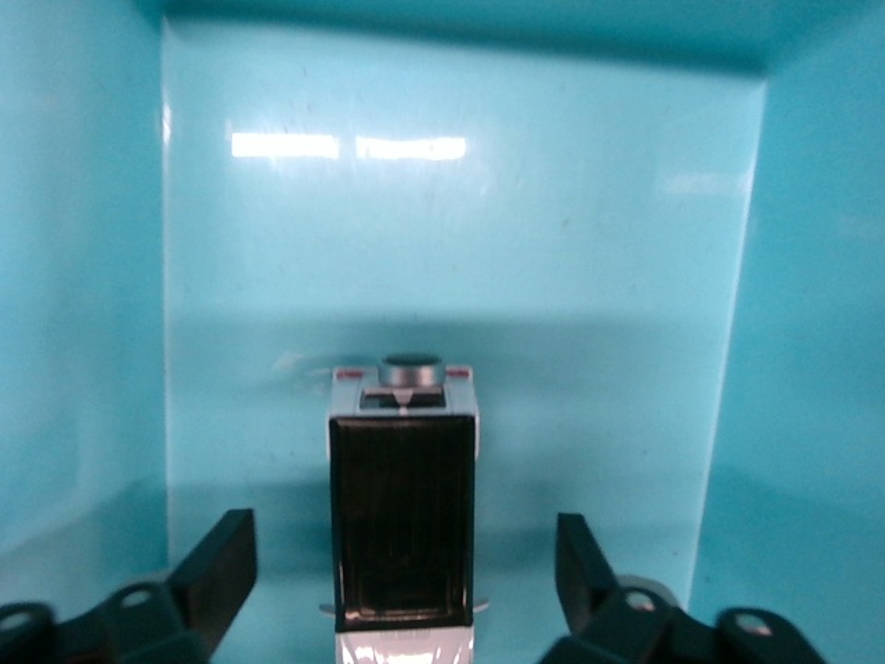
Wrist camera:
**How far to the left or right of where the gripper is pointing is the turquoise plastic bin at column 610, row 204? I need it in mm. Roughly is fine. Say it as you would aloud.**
right by seventy-five millimetres

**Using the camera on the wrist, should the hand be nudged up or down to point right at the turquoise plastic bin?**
up

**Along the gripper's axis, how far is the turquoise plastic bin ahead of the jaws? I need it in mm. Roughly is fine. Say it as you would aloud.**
fifty-three millimetres

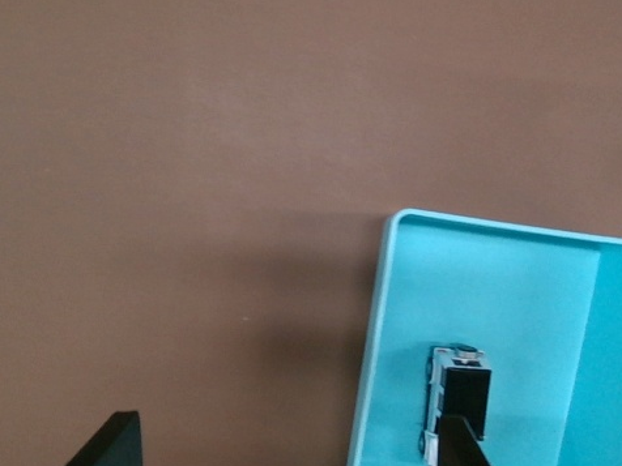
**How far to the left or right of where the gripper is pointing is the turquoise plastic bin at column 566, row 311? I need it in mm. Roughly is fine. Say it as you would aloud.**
right by two hundred fifty-seven millimetres

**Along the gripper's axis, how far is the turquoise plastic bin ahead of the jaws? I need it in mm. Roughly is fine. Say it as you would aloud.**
three hundred forty-three millimetres

